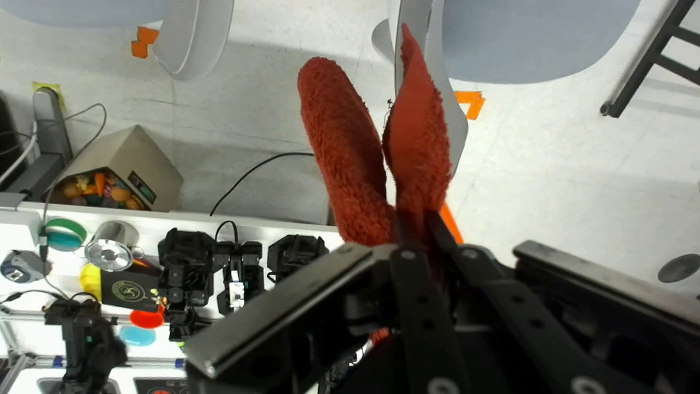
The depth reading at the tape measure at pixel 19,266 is 89.0 cm.
